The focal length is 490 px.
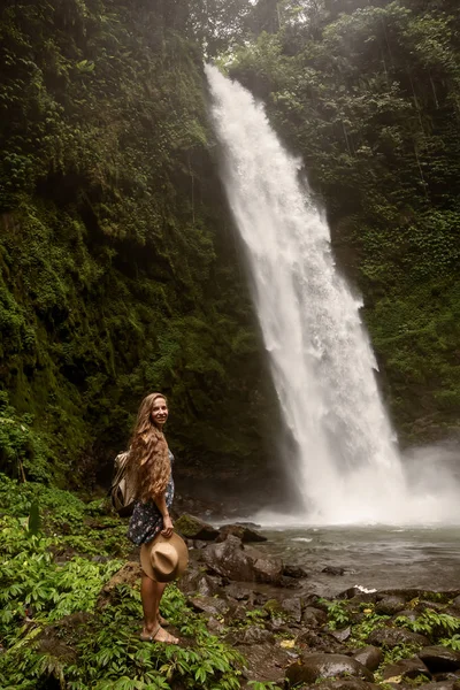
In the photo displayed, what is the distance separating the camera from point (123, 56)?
46.5ft

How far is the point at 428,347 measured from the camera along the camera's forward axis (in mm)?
16016

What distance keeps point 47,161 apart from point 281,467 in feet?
31.2

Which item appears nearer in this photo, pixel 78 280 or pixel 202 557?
pixel 202 557

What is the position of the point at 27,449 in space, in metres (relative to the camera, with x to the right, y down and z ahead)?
(-3.10, 1.59, 7.52)

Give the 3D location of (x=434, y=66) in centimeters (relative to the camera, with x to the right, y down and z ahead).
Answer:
(863, -1179, 2084)

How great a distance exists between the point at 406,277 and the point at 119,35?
12171 mm

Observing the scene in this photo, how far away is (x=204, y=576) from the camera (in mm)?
5621

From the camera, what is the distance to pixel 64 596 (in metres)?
3.33

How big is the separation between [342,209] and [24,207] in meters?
12.8

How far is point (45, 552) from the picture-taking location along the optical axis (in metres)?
4.03

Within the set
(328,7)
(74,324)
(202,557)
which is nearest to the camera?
(202,557)

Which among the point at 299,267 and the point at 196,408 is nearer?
the point at 196,408

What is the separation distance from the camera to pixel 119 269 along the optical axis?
41.6 ft

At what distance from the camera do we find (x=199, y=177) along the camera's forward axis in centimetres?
1543

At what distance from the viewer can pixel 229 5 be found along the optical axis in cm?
2620

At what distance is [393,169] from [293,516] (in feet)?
47.1

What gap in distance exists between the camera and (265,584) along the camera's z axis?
605cm

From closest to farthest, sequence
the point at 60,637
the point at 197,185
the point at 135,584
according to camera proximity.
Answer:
1. the point at 60,637
2. the point at 135,584
3. the point at 197,185

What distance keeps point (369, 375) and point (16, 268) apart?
10343 millimetres

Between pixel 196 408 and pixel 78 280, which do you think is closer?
pixel 78 280

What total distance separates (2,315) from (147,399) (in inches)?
234

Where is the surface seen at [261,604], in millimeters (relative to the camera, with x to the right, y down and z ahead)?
(329, 2698, 5129)
